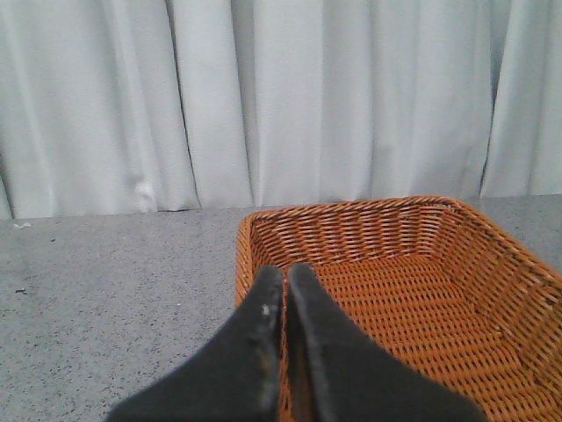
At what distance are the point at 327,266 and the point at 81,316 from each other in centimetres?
24.9

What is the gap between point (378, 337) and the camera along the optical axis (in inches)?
13.87

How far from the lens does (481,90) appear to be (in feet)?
1.96

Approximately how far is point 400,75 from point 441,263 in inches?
11.38

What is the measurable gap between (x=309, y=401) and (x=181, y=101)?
588 mm

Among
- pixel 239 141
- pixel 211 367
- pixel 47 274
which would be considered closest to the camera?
pixel 211 367

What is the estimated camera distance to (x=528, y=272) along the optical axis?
1.124 ft

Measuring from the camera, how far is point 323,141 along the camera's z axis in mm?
626

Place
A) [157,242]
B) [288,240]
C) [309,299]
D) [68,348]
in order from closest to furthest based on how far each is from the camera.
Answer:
[309,299]
[68,348]
[288,240]
[157,242]

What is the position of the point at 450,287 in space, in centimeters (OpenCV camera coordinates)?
(16.0, 9.0, 41.4)

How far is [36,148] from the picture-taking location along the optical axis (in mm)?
632

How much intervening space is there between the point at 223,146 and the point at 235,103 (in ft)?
0.21

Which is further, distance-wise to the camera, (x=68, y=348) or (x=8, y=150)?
(x=8, y=150)

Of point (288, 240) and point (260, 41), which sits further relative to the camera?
point (260, 41)

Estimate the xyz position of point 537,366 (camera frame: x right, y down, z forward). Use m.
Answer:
(0.180, 0.121, 0.306)

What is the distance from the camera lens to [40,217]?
2.201 ft

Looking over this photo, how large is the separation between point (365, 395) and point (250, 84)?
0.58 metres

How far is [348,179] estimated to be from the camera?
658mm

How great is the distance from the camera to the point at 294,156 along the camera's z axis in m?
0.64

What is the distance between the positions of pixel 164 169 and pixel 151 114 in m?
0.08

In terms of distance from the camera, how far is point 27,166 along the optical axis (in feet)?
2.14

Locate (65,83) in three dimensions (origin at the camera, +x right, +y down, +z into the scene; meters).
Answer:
(-0.292, -0.148, 0.591)

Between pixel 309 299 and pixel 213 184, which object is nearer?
pixel 309 299
